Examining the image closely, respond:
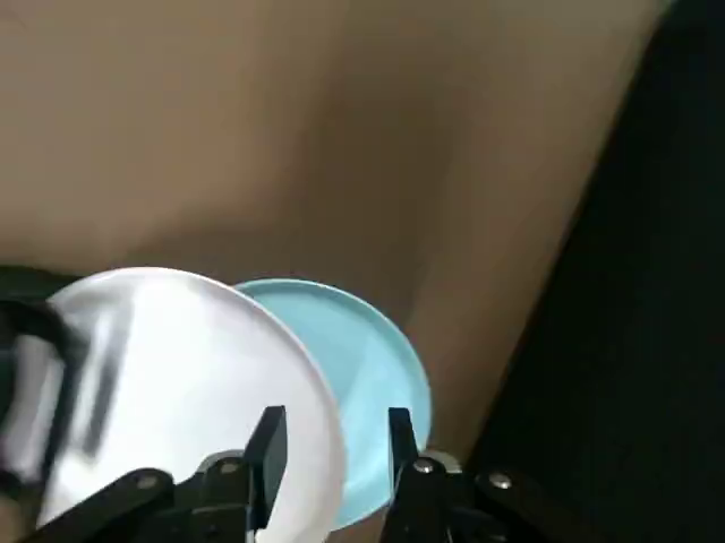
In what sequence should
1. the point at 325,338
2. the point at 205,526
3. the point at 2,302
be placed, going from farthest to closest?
the point at 325,338 → the point at 2,302 → the point at 205,526

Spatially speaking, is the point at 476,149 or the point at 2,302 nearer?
the point at 2,302

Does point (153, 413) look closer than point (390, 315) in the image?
Yes

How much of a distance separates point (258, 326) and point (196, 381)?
5.5cm

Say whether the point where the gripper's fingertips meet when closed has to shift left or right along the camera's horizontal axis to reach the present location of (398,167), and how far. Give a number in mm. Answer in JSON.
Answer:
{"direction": "right", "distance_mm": 37}

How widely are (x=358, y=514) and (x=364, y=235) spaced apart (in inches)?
8.36

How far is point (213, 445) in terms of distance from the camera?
0.253 metres

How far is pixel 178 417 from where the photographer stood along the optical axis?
255 millimetres

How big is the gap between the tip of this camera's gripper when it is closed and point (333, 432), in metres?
0.083

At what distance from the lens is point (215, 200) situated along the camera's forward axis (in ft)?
0.921

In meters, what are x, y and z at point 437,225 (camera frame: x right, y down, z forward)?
(0.072, -0.047, 0.431)

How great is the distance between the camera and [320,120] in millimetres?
307

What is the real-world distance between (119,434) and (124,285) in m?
0.096

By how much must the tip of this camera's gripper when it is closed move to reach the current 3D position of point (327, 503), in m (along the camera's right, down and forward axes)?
(-0.011, 0.070, 0.079)

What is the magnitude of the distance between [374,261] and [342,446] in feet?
0.634

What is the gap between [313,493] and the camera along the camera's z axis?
0.237m

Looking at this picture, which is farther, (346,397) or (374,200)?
(374,200)

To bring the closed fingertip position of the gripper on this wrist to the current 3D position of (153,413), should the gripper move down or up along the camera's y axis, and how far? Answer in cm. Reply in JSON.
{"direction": "down", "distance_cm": 2.7}

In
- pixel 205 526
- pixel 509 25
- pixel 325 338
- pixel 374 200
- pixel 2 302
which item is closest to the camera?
pixel 205 526

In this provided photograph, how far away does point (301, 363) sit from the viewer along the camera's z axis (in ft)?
0.764

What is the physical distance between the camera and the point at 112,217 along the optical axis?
246mm

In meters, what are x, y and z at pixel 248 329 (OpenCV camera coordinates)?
(-0.062, 0.030, 0.235)

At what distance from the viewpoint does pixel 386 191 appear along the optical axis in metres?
0.373

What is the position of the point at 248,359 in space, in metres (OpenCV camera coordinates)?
(-0.063, 0.047, 0.241)

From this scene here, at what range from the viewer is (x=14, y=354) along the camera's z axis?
0.667 feet

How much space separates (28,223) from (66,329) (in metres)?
0.059

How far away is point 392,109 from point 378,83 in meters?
0.024
